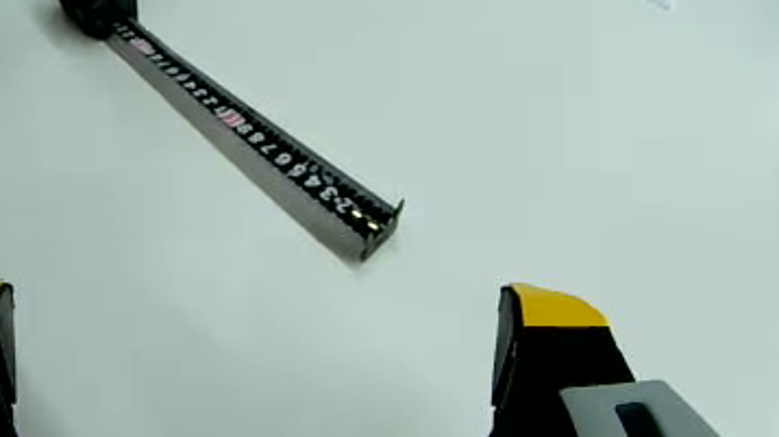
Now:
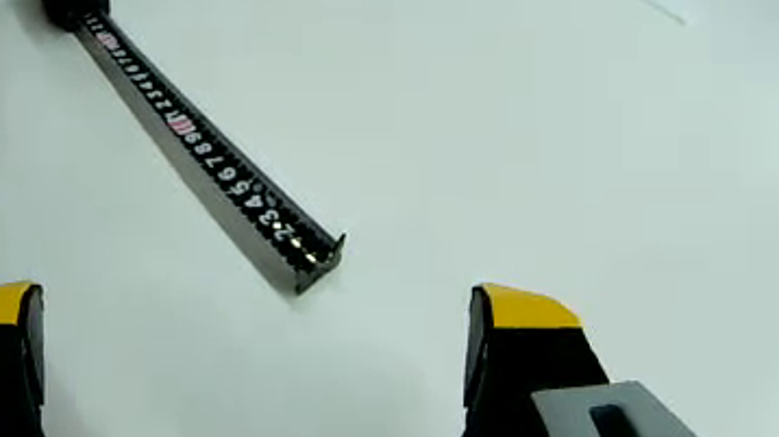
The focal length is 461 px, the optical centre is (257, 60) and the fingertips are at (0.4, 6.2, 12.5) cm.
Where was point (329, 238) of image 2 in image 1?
[388, 206]
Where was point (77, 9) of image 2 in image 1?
[106, 18]
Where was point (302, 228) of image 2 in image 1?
[361, 200]
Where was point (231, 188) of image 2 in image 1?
[289, 170]
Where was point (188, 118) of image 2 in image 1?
[236, 112]
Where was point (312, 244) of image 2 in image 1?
[372, 213]
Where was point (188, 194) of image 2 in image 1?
[243, 180]
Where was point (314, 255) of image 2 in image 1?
[375, 223]
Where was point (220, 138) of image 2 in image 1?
[272, 127]
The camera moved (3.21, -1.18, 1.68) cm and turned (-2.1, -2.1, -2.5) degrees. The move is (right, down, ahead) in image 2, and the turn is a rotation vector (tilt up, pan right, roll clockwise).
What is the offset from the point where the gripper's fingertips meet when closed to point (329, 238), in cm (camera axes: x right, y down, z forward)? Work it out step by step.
Same point in image 1: (388, 206)
Lens distortion: small
Corrected for the turn = (388, 206) rotated by (2.1, 2.1, 2.5) degrees = (399, 195)
Parallax in x = 399 - 329 = 70 px
Pixels from centre = 399 - 257 = 142 px
Depth = (focal length * move right - pixels from centre * move ahead) / parallax = (461 * 3.21 - 142 * 1.68) / 70 = (1479.81 - 238.56) / 70 = 1241.25 / 70 = 17.7 cm
Right of the camera: about 2.9 cm
Down from the camera: about 7.3 cm
From the fingertips = (right, down, depth) - fingertips = (2.9, 7.3, 17.7) - (0.4, 6.2, 12.5) = (2.5, 1.1, 5.2) cm
Between the fingers? no
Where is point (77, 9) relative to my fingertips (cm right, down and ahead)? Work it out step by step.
Same point in image 1: (106, 18)
Lens distortion: too large to triangulate
Depth by eye: about 30.9 cm
Right of the camera: about -12.8 cm
Down from the camera: about -3.6 cm
From the fingertips = (right, down, depth) - fingertips = (-12.8, -3.6, 30.9) - (0.4, 6.2, 12.5) = (-13.2, -9.8, 18.4) cm
Between the fingers? no
